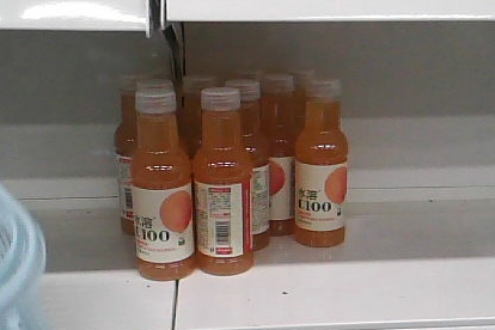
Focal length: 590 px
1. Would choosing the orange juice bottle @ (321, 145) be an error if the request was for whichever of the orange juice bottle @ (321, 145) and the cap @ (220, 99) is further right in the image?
No
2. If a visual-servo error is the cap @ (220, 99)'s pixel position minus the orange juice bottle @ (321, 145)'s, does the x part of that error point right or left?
Left
